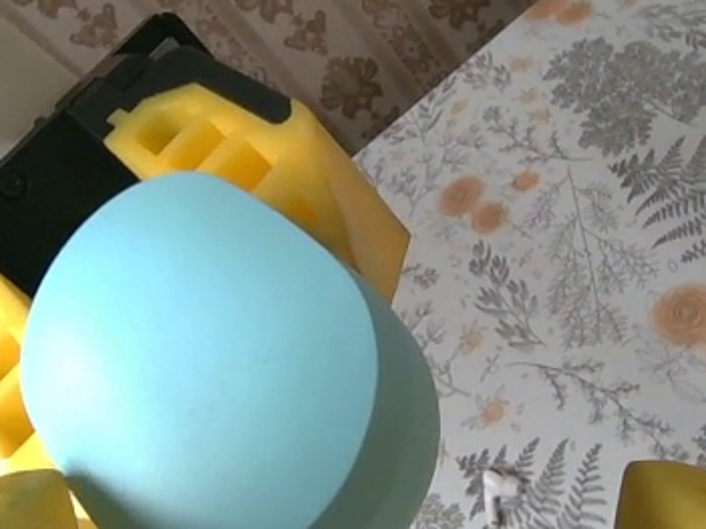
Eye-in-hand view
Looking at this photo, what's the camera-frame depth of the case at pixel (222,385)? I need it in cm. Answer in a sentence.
The range from the camera to the case at pixel (222,385) is 8.4 cm.

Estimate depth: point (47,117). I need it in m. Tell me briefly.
Point (47,117) lies at roughly 0.174 m from the camera.

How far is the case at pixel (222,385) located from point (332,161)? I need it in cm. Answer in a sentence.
The straight-line distance between the case at pixel (222,385) and point (332,161) is 5.2 cm.

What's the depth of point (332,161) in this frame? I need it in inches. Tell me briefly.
The z-distance from the camera to point (332,161) is 4.9 in.

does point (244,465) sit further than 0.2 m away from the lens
No.

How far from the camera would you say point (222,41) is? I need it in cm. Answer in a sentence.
The estimated depth of point (222,41) from the camera is 72.0 cm.

